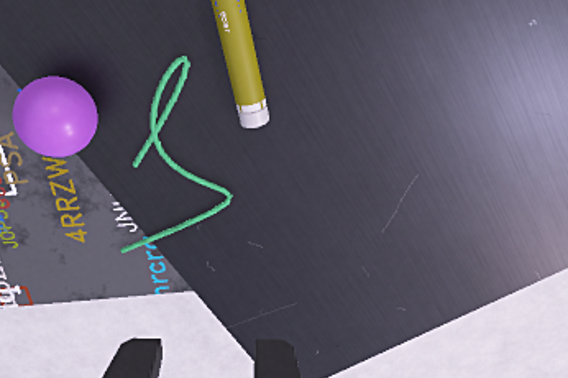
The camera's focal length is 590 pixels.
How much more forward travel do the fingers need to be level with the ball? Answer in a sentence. The forward offset of the ball from the gripper's fingertips along the gripper's axis is 7.1 in.
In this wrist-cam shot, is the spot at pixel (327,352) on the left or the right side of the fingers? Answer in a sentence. Aligning the TCP with the spot at pixel (327,352) requires a shift to the right.
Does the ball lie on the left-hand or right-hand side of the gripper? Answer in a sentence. For alignment with the ball, the direction of travel is left.
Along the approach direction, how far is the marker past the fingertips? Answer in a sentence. In the pointing direction, the distance still to close between the jaws and the marker is 8.1 in.
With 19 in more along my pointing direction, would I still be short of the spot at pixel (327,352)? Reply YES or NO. NO
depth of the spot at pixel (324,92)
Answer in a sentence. The spot at pixel (324,92) appears at a camera distance of 12.4 in.
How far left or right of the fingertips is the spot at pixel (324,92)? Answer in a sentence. The sideways correction needed to align the end effector with the spot at pixel (324,92) is 1.5 in right.
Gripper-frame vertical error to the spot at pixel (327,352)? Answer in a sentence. To bring the jaws onto the spot at pixel (327,352) vertically in the wrist view, the gripper should travel 8.6 in down.
